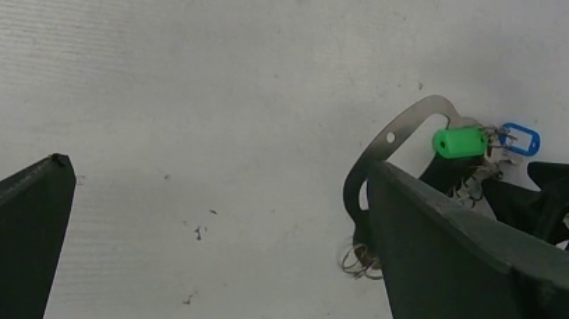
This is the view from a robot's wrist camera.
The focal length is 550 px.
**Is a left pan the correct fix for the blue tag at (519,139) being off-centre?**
No.

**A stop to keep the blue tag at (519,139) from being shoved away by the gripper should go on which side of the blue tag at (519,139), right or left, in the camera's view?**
Right.

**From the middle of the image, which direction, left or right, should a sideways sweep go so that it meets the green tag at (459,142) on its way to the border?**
Right.

